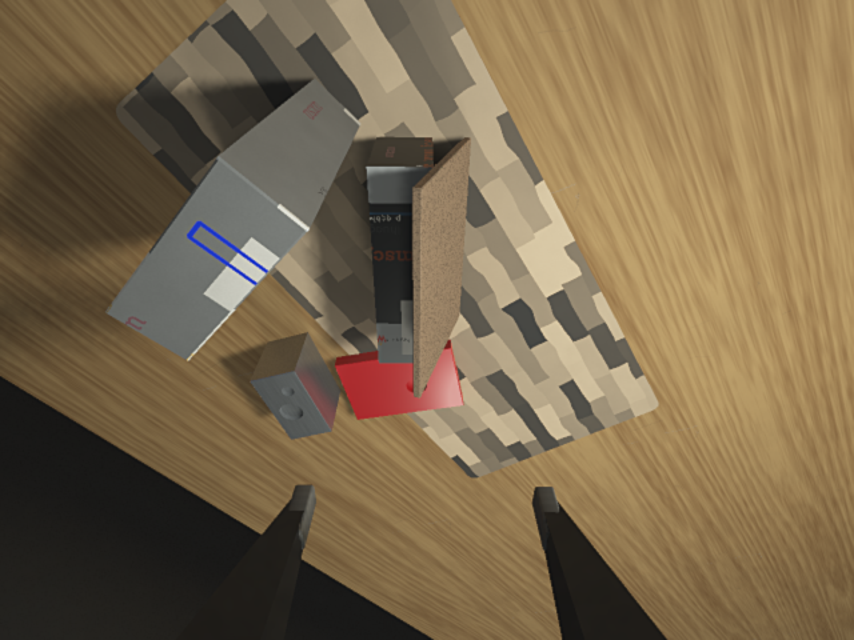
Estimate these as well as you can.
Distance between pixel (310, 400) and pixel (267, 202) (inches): 9.4
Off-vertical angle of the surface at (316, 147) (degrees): 0
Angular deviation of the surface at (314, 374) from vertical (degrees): 0
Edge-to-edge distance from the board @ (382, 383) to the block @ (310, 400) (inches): 0.4
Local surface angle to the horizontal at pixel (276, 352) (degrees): 90
